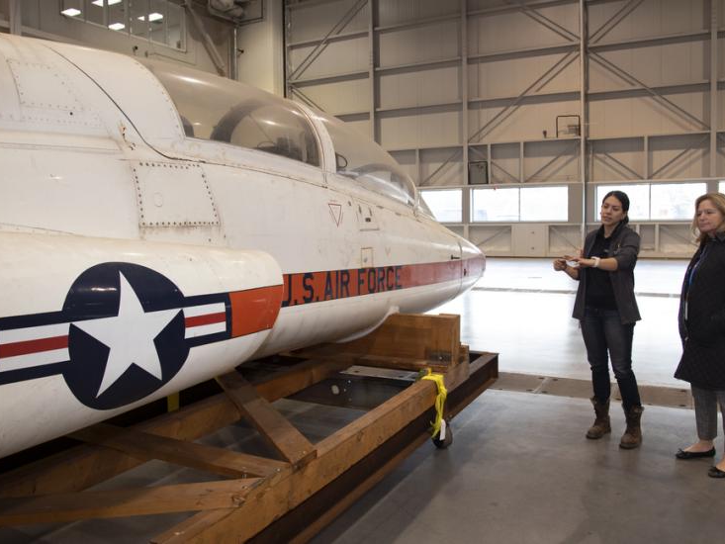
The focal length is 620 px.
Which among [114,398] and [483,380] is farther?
[483,380]

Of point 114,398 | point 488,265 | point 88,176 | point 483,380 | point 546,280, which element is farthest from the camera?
point 488,265

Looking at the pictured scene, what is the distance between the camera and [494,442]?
4207 millimetres

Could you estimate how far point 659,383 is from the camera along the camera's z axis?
5695mm

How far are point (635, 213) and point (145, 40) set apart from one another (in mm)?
16473

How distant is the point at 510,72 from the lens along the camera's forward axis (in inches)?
844

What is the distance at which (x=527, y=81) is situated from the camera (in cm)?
2123

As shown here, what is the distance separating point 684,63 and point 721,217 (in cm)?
1901

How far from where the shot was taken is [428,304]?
17.2 feet

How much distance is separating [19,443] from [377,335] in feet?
9.31

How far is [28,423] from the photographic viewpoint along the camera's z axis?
1841mm

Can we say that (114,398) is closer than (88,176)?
Yes

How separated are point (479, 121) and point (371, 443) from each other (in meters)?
20.5

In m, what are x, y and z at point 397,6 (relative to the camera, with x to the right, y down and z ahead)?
(1.26, -9.68, 22.75)

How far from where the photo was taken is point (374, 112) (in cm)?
2307

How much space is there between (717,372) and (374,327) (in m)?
2.13

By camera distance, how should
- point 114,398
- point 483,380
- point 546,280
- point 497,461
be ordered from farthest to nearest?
point 546,280 > point 483,380 > point 497,461 > point 114,398

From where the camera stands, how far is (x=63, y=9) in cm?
1570

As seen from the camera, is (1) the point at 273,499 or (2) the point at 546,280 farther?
(2) the point at 546,280

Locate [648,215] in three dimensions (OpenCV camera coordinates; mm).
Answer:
(9540, -1899, 20936)

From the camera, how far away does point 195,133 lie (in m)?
3.12

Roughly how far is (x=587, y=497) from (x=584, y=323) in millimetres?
1229

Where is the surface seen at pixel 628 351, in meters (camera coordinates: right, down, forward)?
(1.72, 0.51, 4.05)
